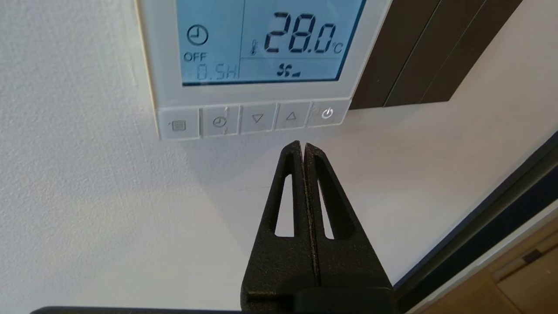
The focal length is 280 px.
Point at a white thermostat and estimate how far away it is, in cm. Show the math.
Location: (256, 61)
Opposite edges: (148, 70), (362, 70)
Apparent size = 362 − 148 = 214 px
True size ≈ 8.5 cm
Distance from the camera = focal length × true size / apparent size = 280 × 8.5 / 214 = 11.1 cm
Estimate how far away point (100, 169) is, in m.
0.133
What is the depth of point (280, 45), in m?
0.103
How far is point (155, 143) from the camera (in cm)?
13.4
